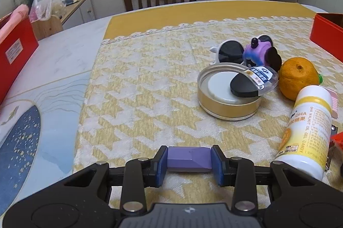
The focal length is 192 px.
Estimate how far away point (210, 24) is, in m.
0.397
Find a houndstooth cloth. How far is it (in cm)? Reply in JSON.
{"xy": [145, 98], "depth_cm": 23.6}
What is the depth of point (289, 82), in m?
0.198
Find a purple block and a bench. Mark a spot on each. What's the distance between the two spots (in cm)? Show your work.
Purple block: at (189, 159), depth ≈ 14.2 cm
Bench: at (53, 77), depth ≈ 29.8 cm
Gap in the image plane ≈ 27.8 cm
Depth gap = 29.8 - 14.2 = 15.6 cm
Total distance = √(gap in the image plane² + depth gap²) = √(27.8² + 15.6²) = 31.9 cm
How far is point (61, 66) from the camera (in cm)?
32.3
